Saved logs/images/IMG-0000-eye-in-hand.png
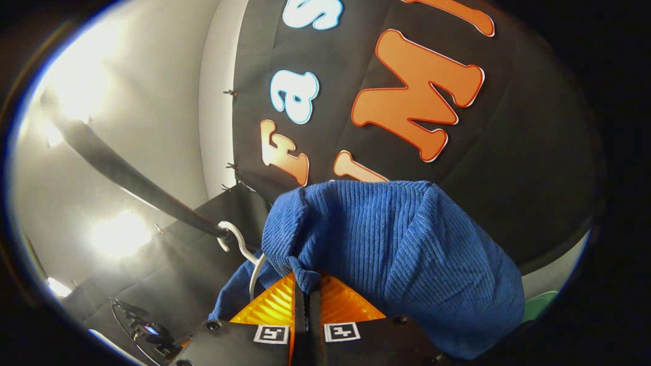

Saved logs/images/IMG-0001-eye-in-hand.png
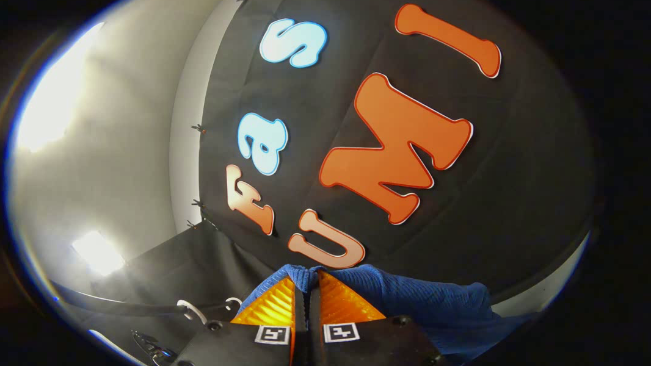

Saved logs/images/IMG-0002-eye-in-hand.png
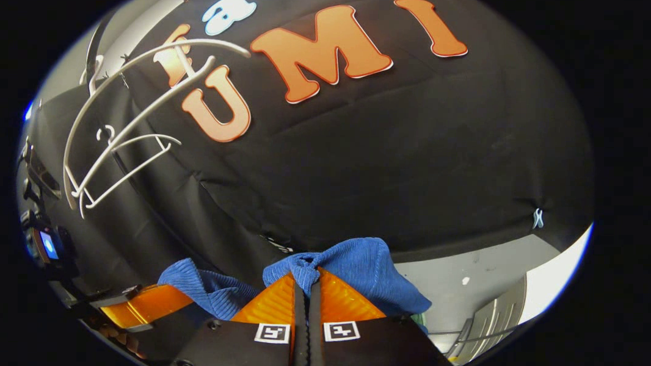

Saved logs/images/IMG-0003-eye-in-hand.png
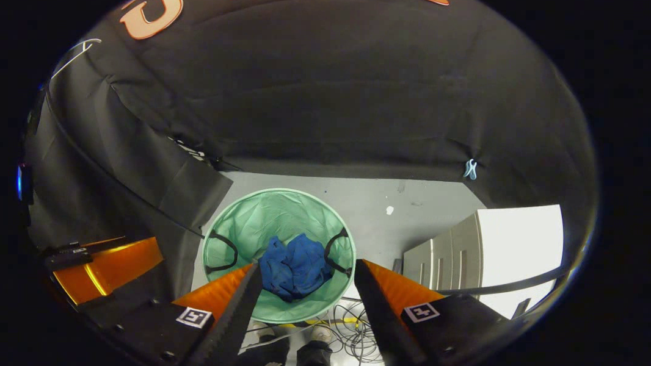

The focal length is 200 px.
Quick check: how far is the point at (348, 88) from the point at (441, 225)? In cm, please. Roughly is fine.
~97 cm
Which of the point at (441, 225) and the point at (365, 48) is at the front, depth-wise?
The point at (365, 48) is the nearer one.
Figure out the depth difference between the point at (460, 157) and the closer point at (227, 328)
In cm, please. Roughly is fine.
The point at (460, 157) is 91 cm farther back.
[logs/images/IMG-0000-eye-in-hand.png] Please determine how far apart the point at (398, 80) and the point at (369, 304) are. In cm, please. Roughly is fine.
About 59 cm.
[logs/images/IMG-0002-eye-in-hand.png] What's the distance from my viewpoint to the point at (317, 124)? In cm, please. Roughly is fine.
Its depth is about 64 cm.
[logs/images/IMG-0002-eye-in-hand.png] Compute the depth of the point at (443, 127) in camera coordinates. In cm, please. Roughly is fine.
It's about 57 cm away.
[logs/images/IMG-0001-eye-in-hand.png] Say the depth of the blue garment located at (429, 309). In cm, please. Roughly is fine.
That's 11 cm.
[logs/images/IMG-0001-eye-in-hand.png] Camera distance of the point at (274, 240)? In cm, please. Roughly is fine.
The point at (274, 240) sits about 84 cm away.
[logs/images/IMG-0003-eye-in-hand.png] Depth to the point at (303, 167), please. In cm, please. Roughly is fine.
About 113 cm.
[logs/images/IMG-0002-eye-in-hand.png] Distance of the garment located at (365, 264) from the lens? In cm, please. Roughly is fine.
It's 14 cm away.
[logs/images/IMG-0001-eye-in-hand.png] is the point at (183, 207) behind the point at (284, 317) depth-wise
yes
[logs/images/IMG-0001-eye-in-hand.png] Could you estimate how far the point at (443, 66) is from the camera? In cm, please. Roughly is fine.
The camera is 33 cm from the point at (443, 66).
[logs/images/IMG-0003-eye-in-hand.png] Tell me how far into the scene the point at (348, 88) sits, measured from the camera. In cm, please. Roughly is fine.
The depth is 62 cm.
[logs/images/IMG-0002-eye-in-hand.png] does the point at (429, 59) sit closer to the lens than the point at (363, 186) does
yes
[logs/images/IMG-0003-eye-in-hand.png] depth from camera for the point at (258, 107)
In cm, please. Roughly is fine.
The point at (258, 107) sits about 70 cm away.
